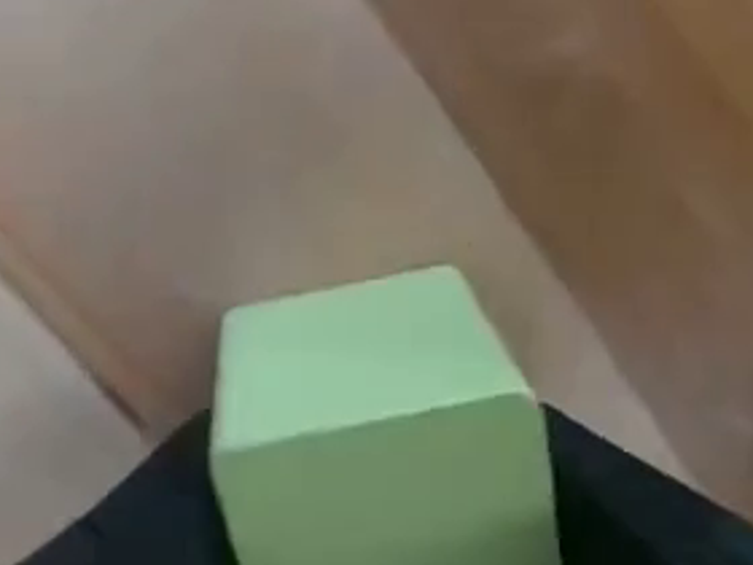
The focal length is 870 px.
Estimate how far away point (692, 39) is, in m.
0.098
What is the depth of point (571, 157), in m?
0.103
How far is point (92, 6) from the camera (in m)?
0.094
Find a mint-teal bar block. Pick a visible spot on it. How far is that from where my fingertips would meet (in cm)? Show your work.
Where the fingertips would meet: pixel (381, 441), depth ≈ 10.9 cm
Mint-teal bar block: pixel (383, 491), depth ≈ 7.9 cm
Forward = object depth − fingertip depth = 7.9 − 10.9 = -3.0 cm
Right of the fingertips ≈ -0.3 cm
Down from the fingertips ≈ -0.1 cm
Distance = √(forward² + right² + down²) = √((-3.0)² + (-0.3)² + (-0.1)²) = 3.0 cm
